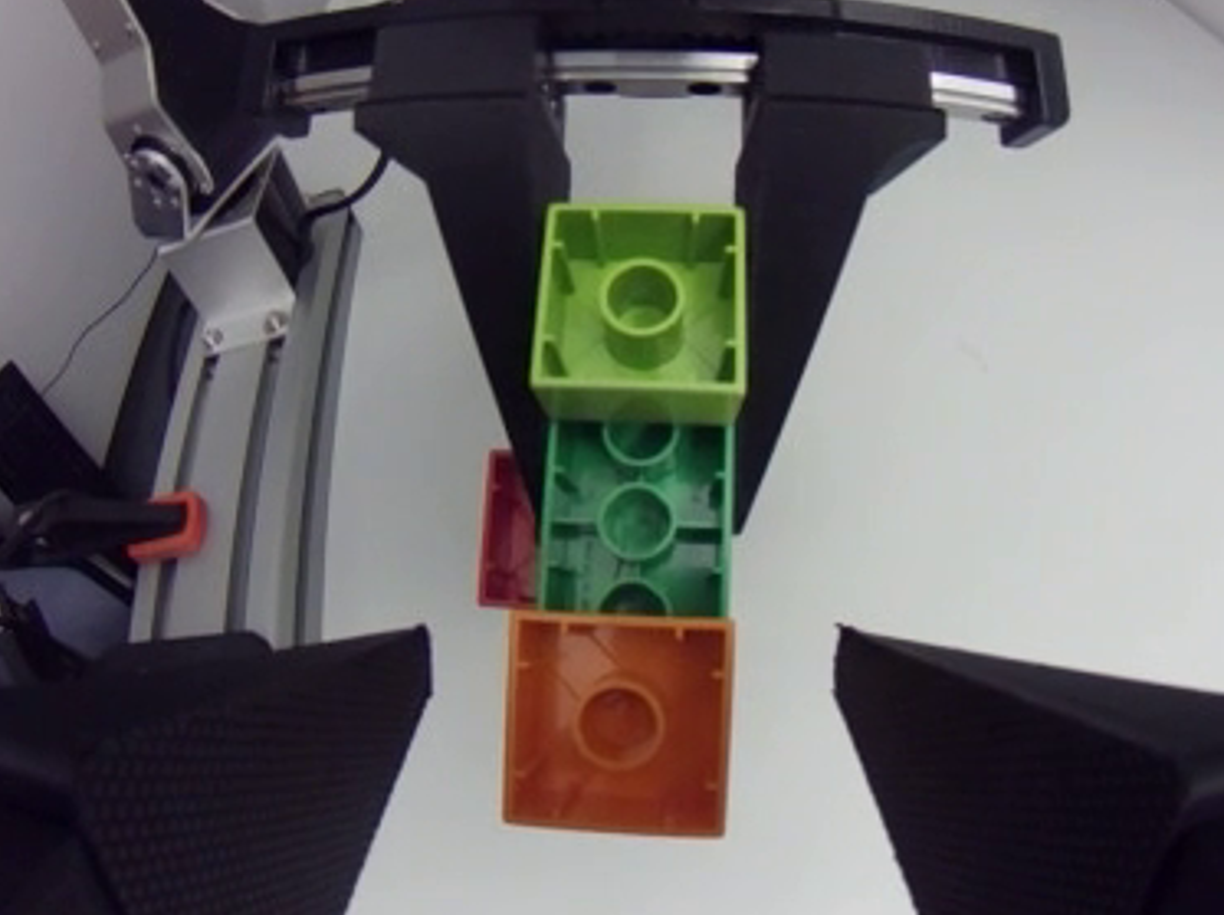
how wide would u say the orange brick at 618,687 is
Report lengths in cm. 3 centimetres
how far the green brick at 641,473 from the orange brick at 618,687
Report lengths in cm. 3 centimetres
